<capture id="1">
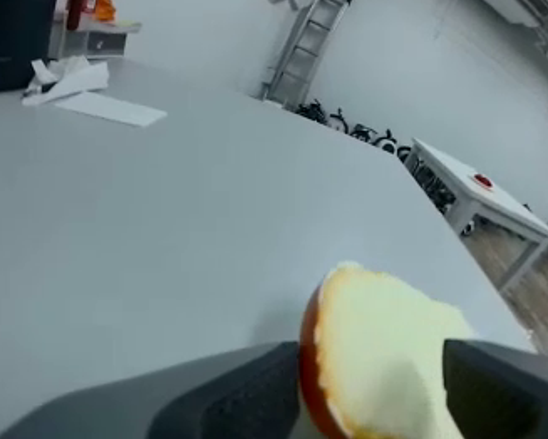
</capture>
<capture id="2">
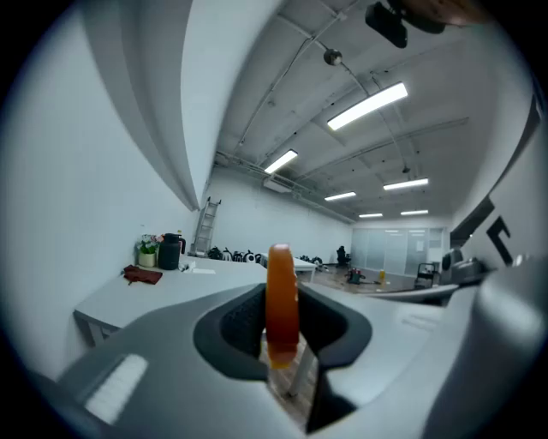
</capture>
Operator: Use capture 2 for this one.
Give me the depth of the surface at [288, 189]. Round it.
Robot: 4.4 meters
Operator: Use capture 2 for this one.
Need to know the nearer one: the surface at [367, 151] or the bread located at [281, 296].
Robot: the bread located at [281, 296]
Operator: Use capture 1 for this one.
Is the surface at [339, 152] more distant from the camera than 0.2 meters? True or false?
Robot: true
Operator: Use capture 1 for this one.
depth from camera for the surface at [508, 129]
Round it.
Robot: 2.6 meters
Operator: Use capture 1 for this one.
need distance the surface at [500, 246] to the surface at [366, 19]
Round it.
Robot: 3.3 meters
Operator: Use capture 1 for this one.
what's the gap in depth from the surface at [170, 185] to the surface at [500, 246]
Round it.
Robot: 1.9 meters
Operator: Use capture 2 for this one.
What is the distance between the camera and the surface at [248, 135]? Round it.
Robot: 2.6 meters
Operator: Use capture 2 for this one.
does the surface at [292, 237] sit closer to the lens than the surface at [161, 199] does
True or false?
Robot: false
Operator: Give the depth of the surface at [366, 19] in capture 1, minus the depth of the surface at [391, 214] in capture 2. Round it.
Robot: -2.8 meters
